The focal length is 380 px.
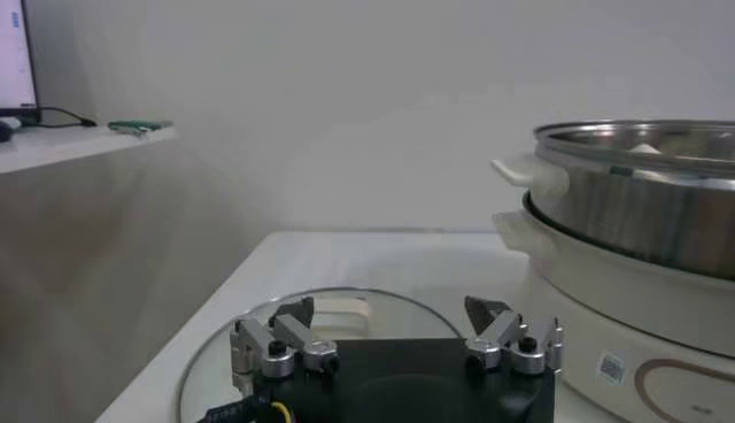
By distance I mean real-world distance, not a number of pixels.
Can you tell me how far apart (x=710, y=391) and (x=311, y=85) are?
2.031 ft

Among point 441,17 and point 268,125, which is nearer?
point 441,17

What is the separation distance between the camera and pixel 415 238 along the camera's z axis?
2.242 feet

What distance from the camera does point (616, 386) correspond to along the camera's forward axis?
0.295m

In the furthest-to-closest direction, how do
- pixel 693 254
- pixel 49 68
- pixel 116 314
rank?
pixel 116 314 → pixel 49 68 → pixel 693 254

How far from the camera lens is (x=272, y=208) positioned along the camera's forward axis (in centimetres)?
72.8

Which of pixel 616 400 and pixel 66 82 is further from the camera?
pixel 66 82

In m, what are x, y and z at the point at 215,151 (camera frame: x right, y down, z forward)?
(-0.291, -0.119, 0.701)

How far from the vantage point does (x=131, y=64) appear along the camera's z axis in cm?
66.3

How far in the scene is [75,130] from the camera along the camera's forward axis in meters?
0.533

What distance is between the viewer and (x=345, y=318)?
36.1cm

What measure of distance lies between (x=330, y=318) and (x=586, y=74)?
0.562m

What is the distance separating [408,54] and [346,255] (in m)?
0.346

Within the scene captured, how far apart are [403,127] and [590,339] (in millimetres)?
452

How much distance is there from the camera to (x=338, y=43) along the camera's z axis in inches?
24.52

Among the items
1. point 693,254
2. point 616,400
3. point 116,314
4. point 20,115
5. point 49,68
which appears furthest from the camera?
point 116,314

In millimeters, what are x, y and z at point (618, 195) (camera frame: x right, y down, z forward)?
(174, -13, 263)

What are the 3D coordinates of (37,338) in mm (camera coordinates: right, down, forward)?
(-786, 290, 879)

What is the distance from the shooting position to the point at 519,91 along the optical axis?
2.046 feet

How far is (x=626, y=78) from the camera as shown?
0.602 m

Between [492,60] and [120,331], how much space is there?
0.958m

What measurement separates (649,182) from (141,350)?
1002 mm

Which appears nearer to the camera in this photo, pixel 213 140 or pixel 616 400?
pixel 616 400
